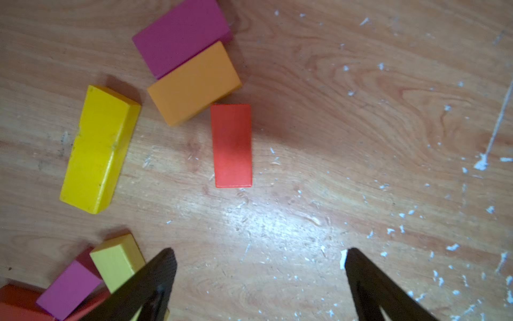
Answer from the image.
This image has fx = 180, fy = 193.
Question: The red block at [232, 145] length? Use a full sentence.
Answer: The overall length of the red block at [232, 145] works out to 5.8 cm.

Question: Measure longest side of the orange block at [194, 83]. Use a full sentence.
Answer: Based on the photo, the length of the orange block at [194, 83] is estimated at 6.0 cm.

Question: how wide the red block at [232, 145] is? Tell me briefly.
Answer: The red block at [232, 145] measures 2.9 cm across.

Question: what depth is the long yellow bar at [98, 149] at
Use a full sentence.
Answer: From the lens, the long yellow bar at [98, 149] is about 13.3 cm away.

